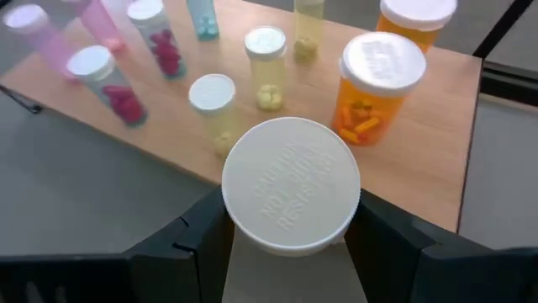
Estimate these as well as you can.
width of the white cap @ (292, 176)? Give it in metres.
0.045 metres
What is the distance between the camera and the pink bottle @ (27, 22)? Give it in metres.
0.195 metres
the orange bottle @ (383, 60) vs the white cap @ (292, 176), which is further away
the orange bottle
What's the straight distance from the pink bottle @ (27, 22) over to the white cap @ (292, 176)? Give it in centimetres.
23.2 centimetres
